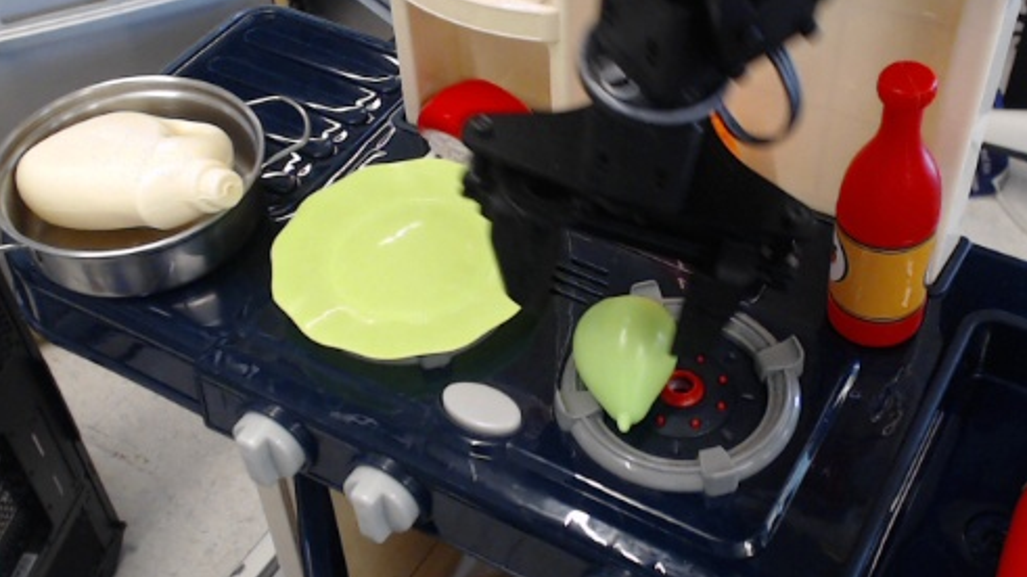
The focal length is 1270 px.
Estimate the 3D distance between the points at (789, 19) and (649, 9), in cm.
3.6
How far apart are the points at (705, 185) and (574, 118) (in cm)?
4.3
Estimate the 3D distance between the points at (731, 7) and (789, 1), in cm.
2.4
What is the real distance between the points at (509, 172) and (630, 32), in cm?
7.6
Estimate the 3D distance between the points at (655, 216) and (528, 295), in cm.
6.6
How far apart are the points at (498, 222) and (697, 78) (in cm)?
8.5
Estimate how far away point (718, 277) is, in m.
0.361
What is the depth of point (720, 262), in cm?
36.0
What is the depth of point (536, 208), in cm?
36.7
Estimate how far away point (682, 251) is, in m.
0.372
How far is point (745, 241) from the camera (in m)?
0.360
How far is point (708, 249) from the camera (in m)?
0.366
